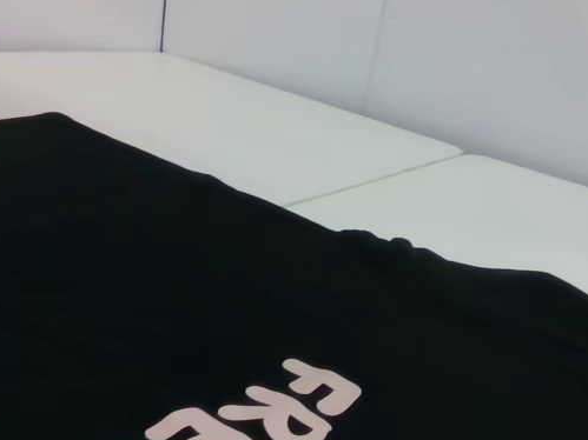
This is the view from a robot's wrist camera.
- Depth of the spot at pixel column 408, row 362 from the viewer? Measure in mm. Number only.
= 389
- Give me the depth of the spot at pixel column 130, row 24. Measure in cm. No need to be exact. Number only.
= 107
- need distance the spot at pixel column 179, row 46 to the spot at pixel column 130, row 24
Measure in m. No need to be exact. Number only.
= 0.08
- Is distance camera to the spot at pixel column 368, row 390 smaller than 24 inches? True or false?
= True.
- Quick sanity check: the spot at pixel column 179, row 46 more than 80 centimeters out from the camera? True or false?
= True.
